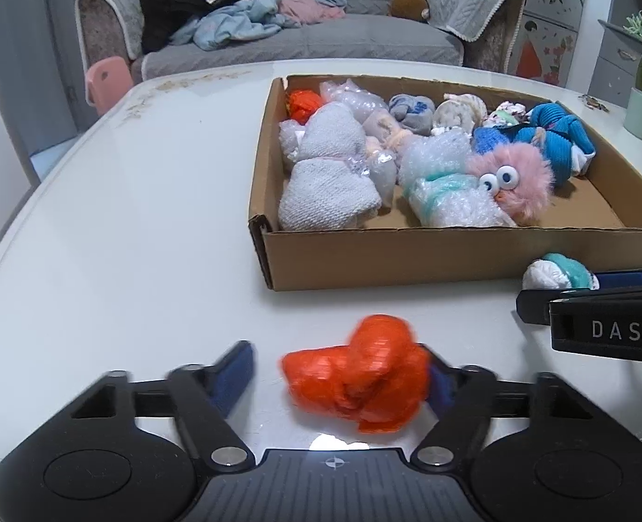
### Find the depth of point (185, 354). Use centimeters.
I'd say 16.7 cm.

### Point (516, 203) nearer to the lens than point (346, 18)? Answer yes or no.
Yes.

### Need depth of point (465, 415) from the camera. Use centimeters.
It's roughly 6.9 cm from the lens.

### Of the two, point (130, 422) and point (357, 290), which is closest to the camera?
That would be point (130, 422).

